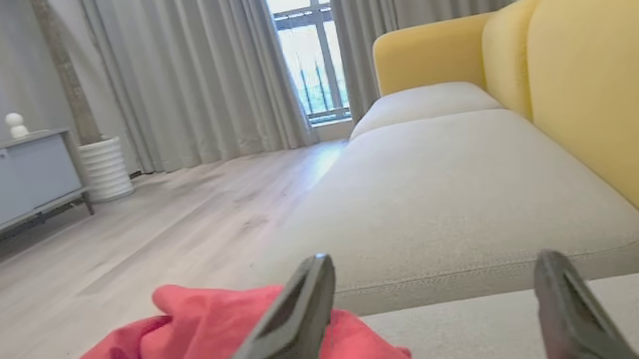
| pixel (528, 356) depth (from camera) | 0.30 meters |
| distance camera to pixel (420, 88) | 2.50 meters |
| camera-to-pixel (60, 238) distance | 2.72 meters |
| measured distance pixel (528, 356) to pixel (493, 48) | 2.02 meters |
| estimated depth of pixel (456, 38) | 2.60 meters |
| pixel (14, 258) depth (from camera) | 2.54 meters |
